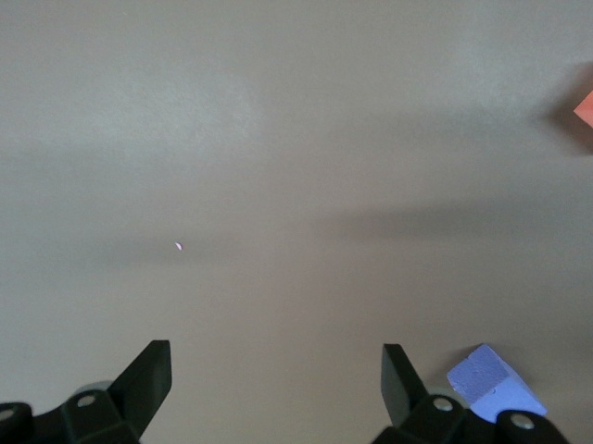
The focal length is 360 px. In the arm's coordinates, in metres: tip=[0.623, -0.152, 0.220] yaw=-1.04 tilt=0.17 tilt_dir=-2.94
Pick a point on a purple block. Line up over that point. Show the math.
Purple block: at (495, 384)
Spot straight below the gripper: (301, 232)
Gap right in the image ≈ 0.198 m
Gap up in the image ≈ -0.147 m
Image right, in the arm's axes = (cos(yaw), sin(yaw)) = (cos(-1.04), sin(-1.04)) = (0.506, -0.862)
Image up, in the arm's axes = (-sin(yaw), cos(yaw)) = (0.862, 0.506)
Move = gap right * image right + gap up * image up = 0.198 * (0.506, -0.862) + (-0.147) * (0.862, 0.506) = (-0.027, -0.245) m
Goal = tip + move = (0.623, -0.152) + (-0.027, -0.245) = (0.596, -0.397) m
Distance to move = sqrt((-0.027)^2 + (-0.245)^2) = 0.246 m
Already lined up (within 0.02 m)? 0.246 >= 0.02, so no
